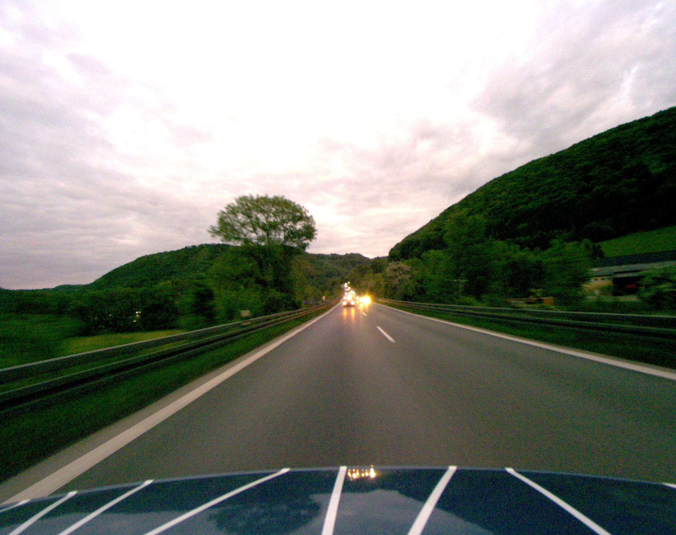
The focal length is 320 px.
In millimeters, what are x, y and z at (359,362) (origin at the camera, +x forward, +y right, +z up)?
(8289, 556, -2502)

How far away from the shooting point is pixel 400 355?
9.09 m

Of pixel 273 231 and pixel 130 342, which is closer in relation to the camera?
pixel 130 342

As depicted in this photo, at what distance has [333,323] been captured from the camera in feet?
73.8

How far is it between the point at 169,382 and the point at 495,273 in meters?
35.3

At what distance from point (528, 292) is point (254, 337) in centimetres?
5534

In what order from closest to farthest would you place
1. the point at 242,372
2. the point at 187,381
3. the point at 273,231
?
1. the point at 187,381
2. the point at 242,372
3. the point at 273,231

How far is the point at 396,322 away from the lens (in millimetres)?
21130

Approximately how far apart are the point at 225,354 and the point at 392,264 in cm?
5921

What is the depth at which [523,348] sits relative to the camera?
949cm

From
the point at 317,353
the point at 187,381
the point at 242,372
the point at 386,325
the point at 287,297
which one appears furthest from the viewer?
the point at 287,297

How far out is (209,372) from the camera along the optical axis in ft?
24.4

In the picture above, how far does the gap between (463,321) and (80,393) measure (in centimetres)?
1683

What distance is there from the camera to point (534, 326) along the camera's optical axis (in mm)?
10839

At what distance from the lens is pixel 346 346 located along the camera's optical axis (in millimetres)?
11253

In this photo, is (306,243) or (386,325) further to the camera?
(306,243)

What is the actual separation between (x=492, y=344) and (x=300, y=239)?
3767 centimetres

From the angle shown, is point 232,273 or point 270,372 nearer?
point 270,372

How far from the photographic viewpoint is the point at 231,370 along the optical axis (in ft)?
26.2

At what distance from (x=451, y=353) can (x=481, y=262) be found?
97.2 feet

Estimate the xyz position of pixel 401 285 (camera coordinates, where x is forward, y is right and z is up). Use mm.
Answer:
(55784, 11018, -3213)

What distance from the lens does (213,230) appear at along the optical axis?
44881 mm

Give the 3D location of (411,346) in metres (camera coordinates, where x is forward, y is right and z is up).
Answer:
(10.68, 2.47, -2.67)
